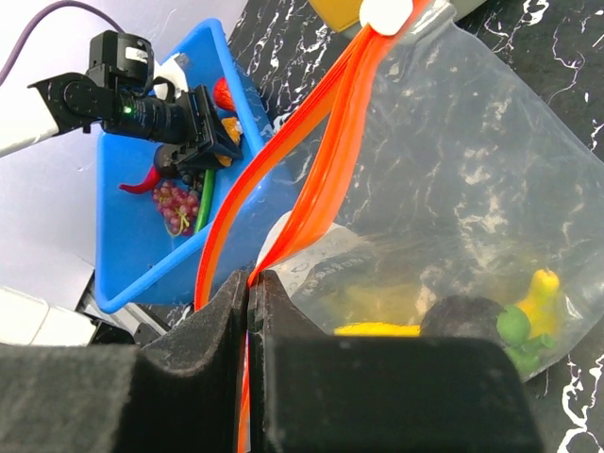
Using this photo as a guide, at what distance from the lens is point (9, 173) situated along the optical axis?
641 millimetres

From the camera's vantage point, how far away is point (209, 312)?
0.10 metres

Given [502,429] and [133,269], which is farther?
[133,269]

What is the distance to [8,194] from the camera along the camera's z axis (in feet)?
2.13

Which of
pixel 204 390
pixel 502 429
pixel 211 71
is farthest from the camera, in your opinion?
pixel 211 71

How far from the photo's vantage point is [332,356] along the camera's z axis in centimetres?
3.3

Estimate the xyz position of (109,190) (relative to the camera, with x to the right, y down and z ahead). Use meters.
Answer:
(-0.312, -0.059, 0.642)

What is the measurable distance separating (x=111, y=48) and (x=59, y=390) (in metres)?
0.54

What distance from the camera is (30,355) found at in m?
0.03

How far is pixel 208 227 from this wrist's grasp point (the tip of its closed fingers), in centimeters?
30.8

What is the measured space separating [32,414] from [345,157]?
110 millimetres

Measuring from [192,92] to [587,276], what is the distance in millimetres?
504

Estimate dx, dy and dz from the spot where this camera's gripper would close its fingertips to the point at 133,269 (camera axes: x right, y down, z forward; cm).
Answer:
(-22.8, 4.4, 43.2)

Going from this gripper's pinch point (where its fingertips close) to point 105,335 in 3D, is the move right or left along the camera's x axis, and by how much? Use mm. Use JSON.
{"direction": "left", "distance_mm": 222}

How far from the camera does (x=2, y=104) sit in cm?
38.2

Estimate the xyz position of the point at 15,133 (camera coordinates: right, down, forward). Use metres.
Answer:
(-0.289, -0.094, 0.390)

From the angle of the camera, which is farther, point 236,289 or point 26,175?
point 26,175

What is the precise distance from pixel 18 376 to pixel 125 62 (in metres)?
0.53

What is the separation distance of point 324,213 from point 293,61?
0.61 metres

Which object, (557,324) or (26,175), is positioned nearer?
(557,324)

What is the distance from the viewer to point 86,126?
45.7 cm

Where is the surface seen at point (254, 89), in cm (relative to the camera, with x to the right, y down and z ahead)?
(-8.1, -22.9, 68.0)

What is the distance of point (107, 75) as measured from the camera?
1.529ft

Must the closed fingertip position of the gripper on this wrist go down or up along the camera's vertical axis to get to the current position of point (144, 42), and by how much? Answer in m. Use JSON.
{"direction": "up", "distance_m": 0.247}

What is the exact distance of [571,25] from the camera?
1.408 ft

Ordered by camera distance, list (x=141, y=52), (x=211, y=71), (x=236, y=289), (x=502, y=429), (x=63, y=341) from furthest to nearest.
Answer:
1. (x=211, y=71)
2. (x=141, y=52)
3. (x=63, y=341)
4. (x=236, y=289)
5. (x=502, y=429)

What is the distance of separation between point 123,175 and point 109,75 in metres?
0.24
